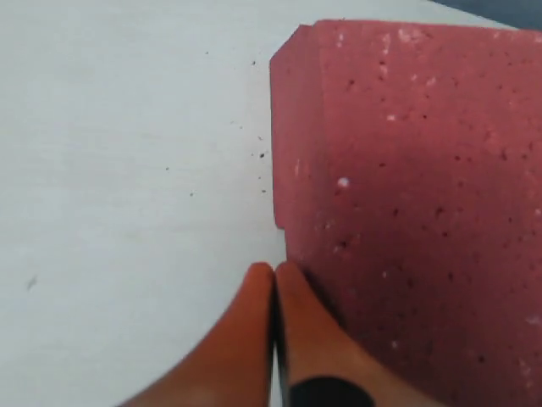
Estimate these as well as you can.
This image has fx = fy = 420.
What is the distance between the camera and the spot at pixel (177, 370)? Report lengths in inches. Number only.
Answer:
3
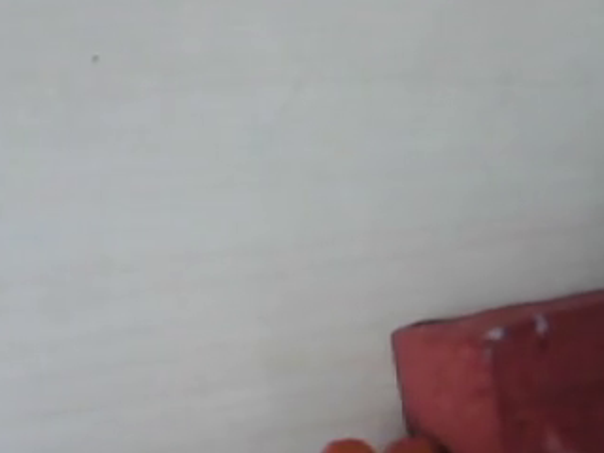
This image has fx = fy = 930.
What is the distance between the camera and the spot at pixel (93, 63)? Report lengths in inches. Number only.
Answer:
6
